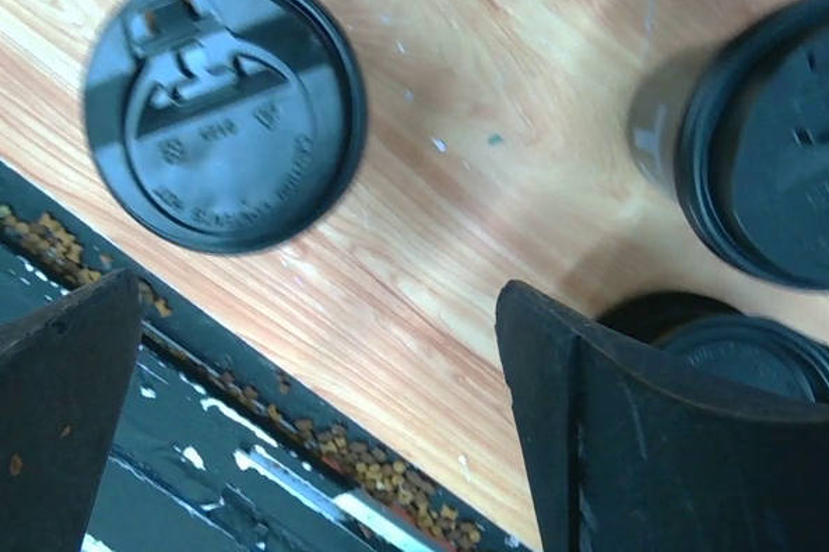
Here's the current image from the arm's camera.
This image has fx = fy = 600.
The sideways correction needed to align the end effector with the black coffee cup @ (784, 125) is 12.8 cm to the right.
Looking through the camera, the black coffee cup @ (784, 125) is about 16.3 cm away.
